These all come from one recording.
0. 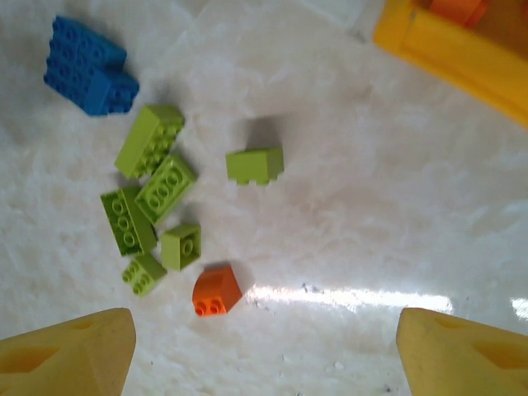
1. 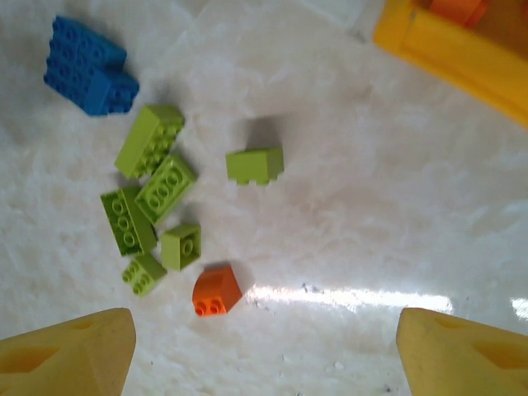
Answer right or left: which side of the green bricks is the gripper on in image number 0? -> right
